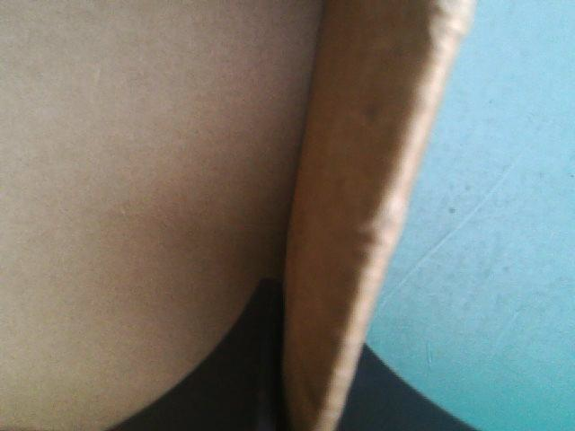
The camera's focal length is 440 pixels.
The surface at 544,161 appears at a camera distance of 5.6 inches.
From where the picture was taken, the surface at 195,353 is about 5.7 inches away.
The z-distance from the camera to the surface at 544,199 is 5.8 inches.
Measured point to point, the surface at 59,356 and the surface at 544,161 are 6.5 inches apart.
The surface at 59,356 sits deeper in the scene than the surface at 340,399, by 2.9 inches.
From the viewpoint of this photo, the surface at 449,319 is 6.0 inches away.
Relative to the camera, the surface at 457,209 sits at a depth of 5.7 inches.
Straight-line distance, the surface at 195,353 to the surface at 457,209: 3.8 inches.
